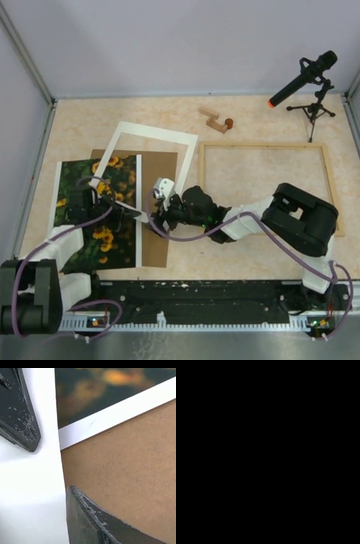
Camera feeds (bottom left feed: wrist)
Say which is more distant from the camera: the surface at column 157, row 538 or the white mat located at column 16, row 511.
surface at column 157, row 538
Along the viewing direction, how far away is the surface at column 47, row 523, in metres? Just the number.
0.146
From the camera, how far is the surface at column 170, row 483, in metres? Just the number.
0.200
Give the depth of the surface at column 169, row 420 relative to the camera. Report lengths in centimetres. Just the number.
21.8
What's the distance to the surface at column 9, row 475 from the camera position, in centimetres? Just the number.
14.9
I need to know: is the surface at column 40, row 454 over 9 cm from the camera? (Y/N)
Y
